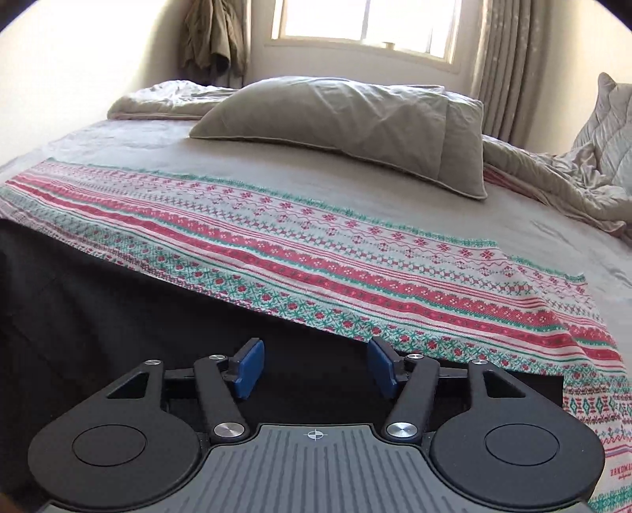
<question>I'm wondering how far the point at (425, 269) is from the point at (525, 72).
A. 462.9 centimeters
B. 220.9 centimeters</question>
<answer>B</answer>
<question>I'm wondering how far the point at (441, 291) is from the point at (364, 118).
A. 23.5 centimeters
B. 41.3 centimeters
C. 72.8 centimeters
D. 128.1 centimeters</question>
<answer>B</answer>
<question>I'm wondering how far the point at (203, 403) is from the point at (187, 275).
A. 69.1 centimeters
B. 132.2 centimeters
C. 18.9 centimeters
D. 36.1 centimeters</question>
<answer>C</answer>
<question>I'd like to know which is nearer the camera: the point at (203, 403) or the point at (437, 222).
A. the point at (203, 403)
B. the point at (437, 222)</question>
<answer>A</answer>
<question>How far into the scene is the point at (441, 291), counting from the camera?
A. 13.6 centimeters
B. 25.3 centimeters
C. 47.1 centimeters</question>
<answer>B</answer>
